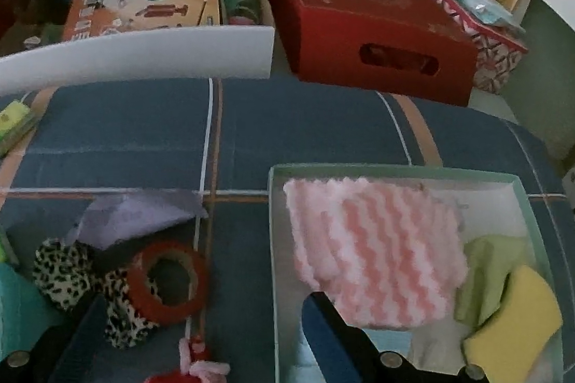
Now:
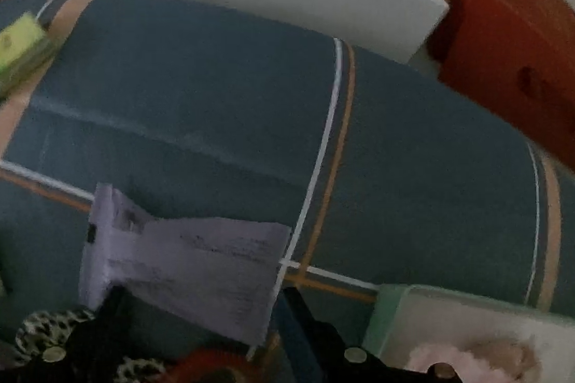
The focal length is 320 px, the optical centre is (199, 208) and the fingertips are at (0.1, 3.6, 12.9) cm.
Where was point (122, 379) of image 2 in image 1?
[109, 282]
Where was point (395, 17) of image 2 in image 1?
[244, 50]
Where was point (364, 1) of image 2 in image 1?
[222, 49]
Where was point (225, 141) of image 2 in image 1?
[151, 141]
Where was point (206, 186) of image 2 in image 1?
[144, 166]
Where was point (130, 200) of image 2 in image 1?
[100, 186]
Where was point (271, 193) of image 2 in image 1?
[183, 160]
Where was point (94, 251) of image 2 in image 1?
[81, 218]
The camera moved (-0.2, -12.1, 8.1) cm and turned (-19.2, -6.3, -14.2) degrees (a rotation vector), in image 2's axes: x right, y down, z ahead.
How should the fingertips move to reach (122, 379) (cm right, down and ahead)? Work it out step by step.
In image 1: (109, 282)
Lens distortion: too large to triangulate
Depth by eye ≈ 14.0 cm
Right of the camera ≈ -3.9 cm
Down from the camera ≈ 8.5 cm
From the fingertips = (right, down, depth) - fingertips = (-3.9, 8.5, 14.0) - (0.1, 3.6, 12.9) = (-4.0, 4.9, 1.1) cm
Between the fingers? no
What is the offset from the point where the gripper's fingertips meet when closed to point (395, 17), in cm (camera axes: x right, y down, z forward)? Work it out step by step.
In image 1: (244, 50)
Lens distortion: too large to triangulate
Depth by eye ≈ 17.4 cm
Right of the camera ≈ 14.7 cm
Down from the camera ≈ -14.4 cm
From the fingertips = (right, down, depth) - fingertips = (14.7, -14.4, 17.4) - (0.1, 3.6, 12.9) = (14.6, -18.0, 4.5) cm
Between the fingers? no
